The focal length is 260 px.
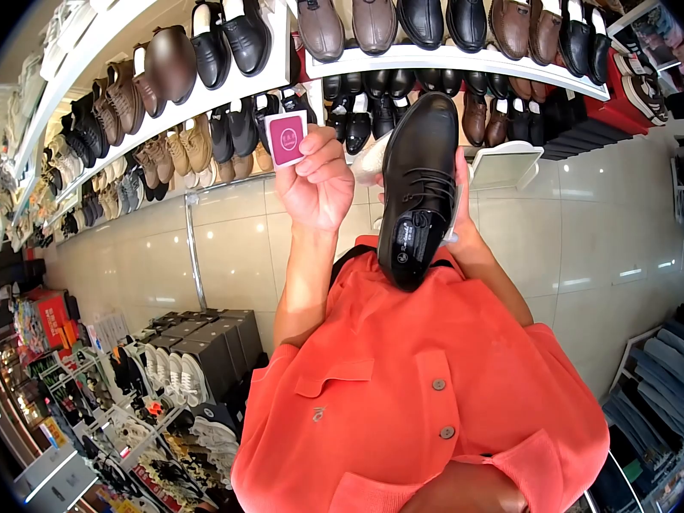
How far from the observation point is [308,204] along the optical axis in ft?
0.886

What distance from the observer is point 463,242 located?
1.179 ft

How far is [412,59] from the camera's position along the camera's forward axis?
0.475 m

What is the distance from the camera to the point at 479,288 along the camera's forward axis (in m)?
0.321

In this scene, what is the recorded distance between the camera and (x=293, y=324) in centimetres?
35.2

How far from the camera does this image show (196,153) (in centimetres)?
92.8

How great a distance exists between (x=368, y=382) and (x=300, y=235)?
0.179 m

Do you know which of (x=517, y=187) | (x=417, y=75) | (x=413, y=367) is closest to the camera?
(x=413, y=367)

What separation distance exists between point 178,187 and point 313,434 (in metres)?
1.632

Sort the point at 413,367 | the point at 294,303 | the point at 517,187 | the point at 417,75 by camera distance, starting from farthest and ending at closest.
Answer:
the point at 517,187 → the point at 417,75 → the point at 294,303 → the point at 413,367

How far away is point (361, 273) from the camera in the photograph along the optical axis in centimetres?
41.6

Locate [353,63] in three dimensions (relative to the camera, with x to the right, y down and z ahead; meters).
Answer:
(0.022, -0.440, 0.481)

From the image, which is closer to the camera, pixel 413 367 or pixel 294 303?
pixel 413 367

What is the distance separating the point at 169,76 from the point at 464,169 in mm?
792

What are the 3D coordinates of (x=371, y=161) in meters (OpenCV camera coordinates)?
(0.041, -0.138, 0.362)

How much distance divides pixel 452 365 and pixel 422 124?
0.303 m

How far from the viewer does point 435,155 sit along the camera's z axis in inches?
12.42

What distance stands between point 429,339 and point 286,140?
9.50 inches

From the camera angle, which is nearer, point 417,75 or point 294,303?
point 294,303

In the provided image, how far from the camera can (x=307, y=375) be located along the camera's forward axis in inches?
10.83

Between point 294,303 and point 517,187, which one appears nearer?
point 294,303

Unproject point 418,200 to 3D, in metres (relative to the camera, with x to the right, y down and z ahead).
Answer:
(0.088, -0.065, 0.290)

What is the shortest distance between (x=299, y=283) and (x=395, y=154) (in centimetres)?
21.6
